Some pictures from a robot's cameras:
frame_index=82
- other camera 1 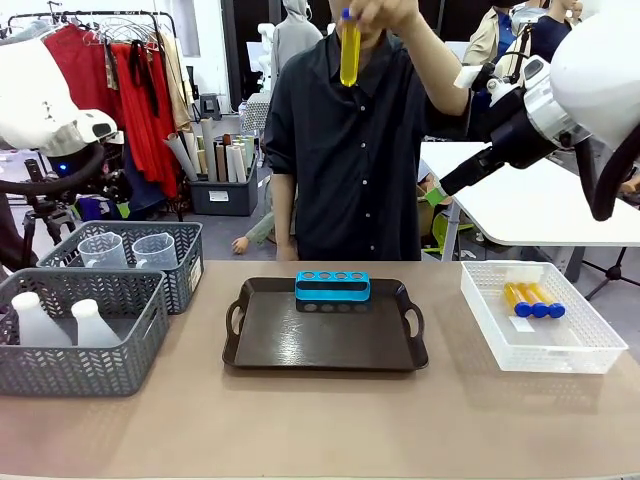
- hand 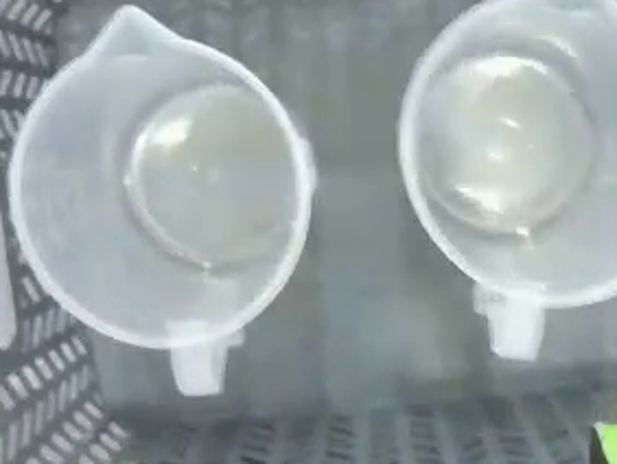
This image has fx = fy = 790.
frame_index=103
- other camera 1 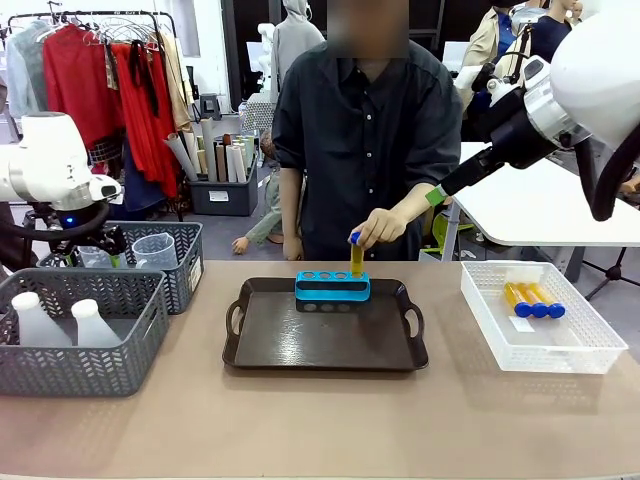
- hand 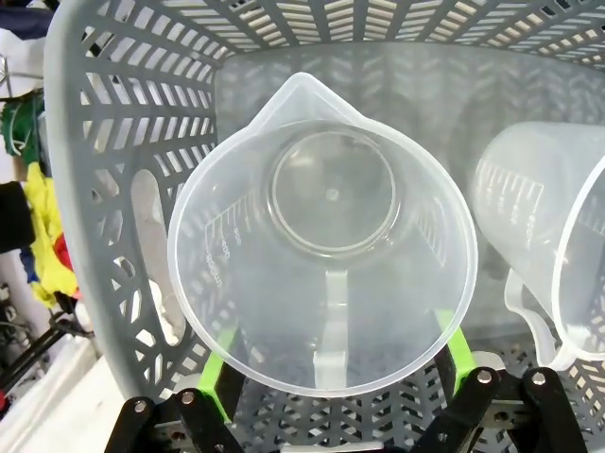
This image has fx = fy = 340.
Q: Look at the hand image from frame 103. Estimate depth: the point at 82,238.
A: 10.1 centimeters
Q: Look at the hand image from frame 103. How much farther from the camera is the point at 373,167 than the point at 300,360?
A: 8.1 centimeters
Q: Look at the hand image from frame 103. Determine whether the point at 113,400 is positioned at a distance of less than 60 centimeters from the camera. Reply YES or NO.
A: NO
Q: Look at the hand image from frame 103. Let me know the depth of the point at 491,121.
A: 17.8 centimeters
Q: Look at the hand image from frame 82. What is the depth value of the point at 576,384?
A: 35.1 centimeters
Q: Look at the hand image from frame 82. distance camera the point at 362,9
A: 34.1 centimeters
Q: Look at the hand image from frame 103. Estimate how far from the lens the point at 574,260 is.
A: 19.7 centimeters
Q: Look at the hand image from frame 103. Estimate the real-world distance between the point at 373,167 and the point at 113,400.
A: 150.8 centimeters
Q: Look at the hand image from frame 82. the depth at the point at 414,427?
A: 33.0 centimeters
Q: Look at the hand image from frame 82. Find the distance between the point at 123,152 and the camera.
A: 34.8 centimeters
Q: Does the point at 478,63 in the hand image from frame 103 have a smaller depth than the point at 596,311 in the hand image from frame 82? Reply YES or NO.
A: YES
